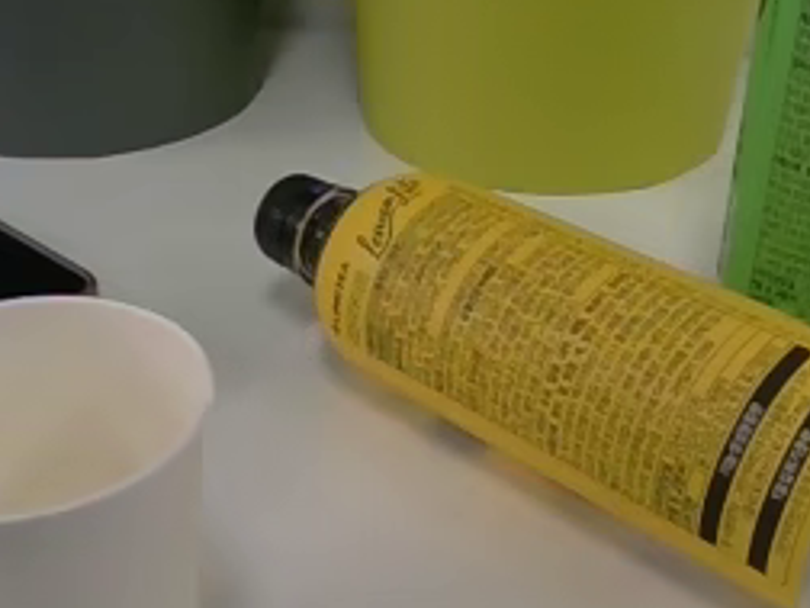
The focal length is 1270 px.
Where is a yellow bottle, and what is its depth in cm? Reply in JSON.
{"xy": [789, 464], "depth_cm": 27.4}
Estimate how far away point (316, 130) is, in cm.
54.2
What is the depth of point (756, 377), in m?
0.283
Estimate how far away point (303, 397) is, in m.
0.380
